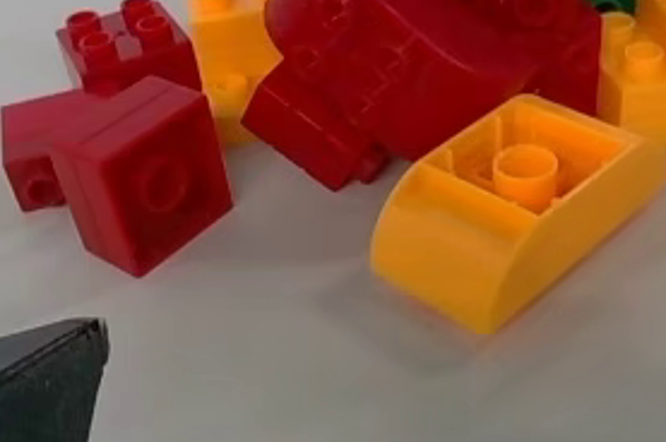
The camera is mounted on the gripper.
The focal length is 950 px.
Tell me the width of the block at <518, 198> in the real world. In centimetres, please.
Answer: 3.4cm
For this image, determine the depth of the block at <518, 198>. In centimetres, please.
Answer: 17.9cm
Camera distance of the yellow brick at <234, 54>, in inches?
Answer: 9.0in
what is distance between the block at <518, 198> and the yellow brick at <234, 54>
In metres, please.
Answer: 0.087m
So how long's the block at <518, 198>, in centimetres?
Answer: 5.1cm
